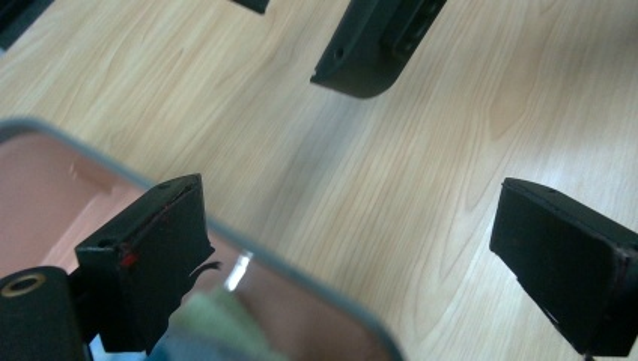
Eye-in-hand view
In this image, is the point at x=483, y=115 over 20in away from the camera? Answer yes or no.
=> No
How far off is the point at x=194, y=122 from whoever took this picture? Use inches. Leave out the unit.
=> 10.7
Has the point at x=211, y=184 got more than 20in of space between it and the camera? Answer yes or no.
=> No
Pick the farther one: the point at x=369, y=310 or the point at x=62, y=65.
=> point at x=62, y=65
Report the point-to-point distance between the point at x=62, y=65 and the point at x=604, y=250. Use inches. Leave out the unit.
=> 16.5
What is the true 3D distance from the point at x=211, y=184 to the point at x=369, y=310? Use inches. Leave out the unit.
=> 5.7
